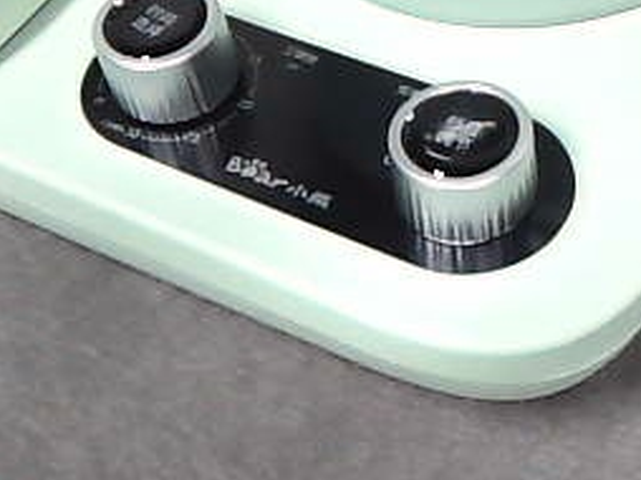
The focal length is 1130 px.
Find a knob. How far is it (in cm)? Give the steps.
Pixel: (165, 44)
Edges: (105, 72), (227, 31)
Apparent size = √((227 - 105)² + (72 - 31)²) = 129 px
Physical size ≈ 3.2 cm
Depth = focal length · physical size / apparent size = 1130 · 3.2 / 129 = 28.0 cm
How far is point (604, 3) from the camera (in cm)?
29.2
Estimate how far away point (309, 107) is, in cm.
29.1
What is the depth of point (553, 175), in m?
0.27
